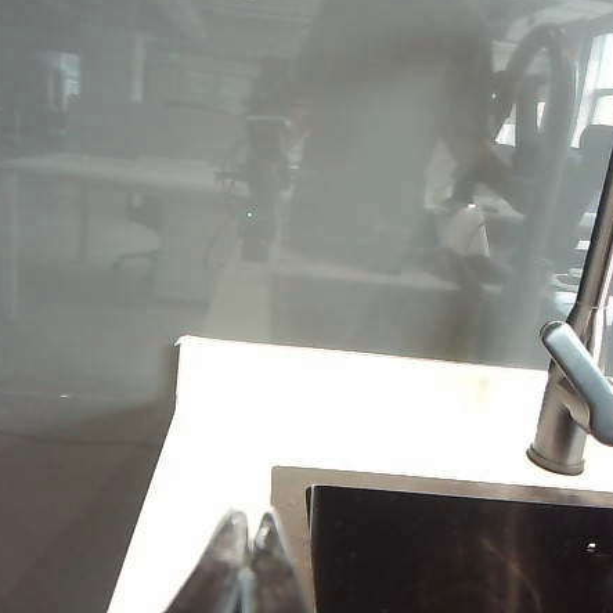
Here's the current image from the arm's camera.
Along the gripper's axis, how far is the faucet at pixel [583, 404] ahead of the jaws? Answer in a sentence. Only counting the approach direction, the faucet at pixel [583, 404] is forward of the fingertip plane by 0.31 m.
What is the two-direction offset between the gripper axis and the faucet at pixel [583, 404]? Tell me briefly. Move 0.21 m right and 0.23 m down.
